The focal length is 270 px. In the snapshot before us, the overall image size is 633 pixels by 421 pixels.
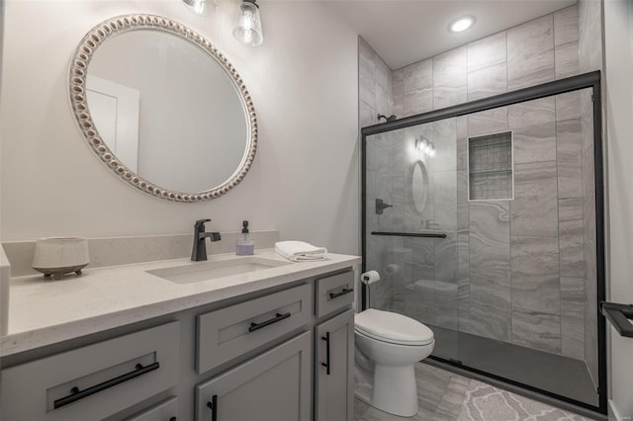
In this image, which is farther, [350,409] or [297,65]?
[297,65]

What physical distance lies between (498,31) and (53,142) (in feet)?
10.6

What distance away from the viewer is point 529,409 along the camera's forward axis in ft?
5.13

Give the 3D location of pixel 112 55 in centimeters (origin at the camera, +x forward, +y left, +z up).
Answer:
(101, 76, 58)

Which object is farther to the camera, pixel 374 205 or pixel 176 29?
pixel 374 205

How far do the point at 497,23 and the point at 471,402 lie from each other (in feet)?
9.49

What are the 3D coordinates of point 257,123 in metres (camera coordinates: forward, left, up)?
(1.51, 0.33, 0.49)

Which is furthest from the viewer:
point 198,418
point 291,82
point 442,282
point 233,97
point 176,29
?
point 442,282

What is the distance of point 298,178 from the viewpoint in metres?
1.75

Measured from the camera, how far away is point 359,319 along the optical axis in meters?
1.70

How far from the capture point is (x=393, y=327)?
63.5 inches

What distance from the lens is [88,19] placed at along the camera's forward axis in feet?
3.14

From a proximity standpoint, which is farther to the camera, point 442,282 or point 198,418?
point 442,282

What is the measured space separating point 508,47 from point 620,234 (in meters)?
1.96

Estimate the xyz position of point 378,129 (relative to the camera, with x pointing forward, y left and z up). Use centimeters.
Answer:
(233, -53, 69)

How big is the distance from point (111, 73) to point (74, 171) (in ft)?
1.29

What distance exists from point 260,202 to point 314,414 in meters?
1.00

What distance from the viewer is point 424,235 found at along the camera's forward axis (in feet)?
6.95

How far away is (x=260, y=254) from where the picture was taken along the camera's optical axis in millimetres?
1354

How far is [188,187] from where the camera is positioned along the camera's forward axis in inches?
47.8

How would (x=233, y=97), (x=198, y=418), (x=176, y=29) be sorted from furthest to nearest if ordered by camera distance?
(x=233, y=97) > (x=176, y=29) > (x=198, y=418)

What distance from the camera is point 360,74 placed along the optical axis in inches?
96.3

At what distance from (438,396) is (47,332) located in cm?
195
